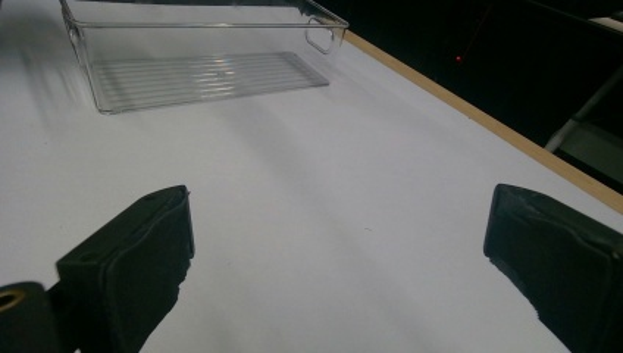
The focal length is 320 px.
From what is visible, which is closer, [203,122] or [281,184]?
[281,184]

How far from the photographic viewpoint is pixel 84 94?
0.276m

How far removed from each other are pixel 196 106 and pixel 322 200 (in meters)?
0.154

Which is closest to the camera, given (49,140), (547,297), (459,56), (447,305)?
(547,297)

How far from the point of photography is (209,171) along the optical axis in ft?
0.799

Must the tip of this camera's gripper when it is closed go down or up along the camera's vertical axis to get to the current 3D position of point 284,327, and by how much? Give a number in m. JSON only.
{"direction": "down", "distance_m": 0.075}

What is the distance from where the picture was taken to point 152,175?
22.8 cm

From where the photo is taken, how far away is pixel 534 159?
36.8 cm

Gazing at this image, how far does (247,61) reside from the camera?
1.280ft

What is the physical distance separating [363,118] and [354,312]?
0.224 meters

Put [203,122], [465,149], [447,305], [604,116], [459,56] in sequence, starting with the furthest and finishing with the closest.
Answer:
1. [459,56]
2. [604,116]
3. [465,149]
4. [203,122]
5. [447,305]

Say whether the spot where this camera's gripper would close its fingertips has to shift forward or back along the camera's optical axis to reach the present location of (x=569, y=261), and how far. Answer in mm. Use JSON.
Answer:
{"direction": "back", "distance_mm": 48}

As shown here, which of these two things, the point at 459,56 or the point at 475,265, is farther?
the point at 459,56

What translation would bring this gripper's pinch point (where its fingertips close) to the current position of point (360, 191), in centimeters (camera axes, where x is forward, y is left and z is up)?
(15.2, -3.2, -0.6)

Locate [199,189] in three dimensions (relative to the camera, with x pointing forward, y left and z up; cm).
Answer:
(22.8, 8.0, -0.9)

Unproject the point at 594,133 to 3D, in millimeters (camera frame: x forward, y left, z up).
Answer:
(1270, -1135, 173)

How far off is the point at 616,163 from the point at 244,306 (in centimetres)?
166.6

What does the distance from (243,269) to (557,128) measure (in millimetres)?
1618

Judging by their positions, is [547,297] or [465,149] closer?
[547,297]

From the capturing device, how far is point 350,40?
60.1cm

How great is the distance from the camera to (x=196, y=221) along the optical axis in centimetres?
20.8

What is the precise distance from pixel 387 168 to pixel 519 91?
4.777 ft

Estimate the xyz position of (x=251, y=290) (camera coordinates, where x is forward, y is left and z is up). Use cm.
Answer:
(18.2, 3.4, -6.5)

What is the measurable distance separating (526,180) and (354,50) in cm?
31.0

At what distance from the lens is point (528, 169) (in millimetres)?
348

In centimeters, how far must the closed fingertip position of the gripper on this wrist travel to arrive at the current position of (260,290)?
10.0

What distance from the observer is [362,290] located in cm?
19.8
